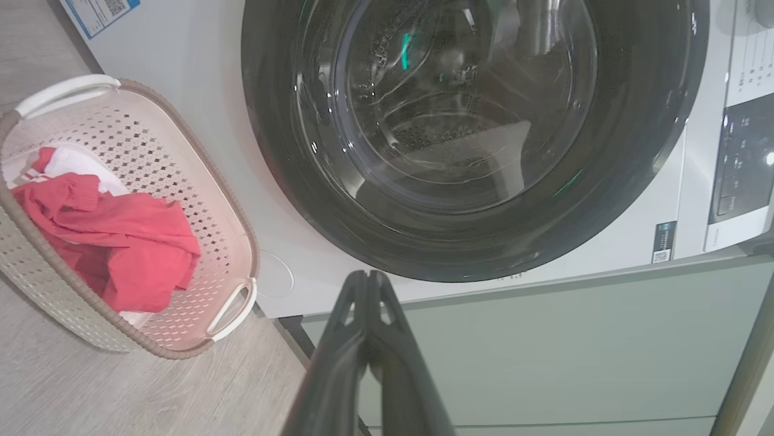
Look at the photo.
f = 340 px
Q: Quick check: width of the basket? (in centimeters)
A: 29.4
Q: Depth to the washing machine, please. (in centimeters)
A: 46.2
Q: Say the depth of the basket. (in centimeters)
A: 39.5
